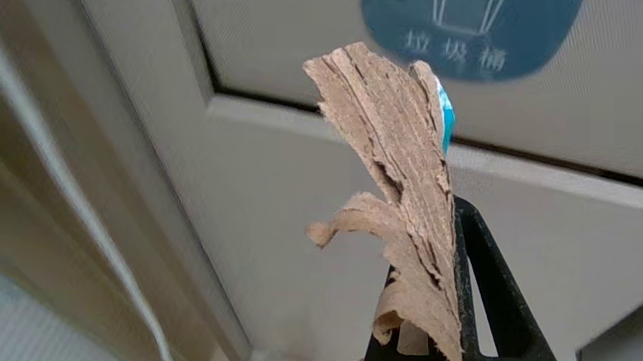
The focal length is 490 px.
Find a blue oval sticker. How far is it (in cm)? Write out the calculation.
Pixel: (469, 12)
Opposite edges: (363, 17), (575, 17)
Apparent size = 575 - 363 = 212 px
Real size: about 9.8 cm
Depth = focal length * real size / apparent size = 490 * 9.8 / 212 = 22.7 cm
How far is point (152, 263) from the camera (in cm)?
42.5
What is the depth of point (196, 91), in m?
0.29
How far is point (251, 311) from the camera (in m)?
0.62
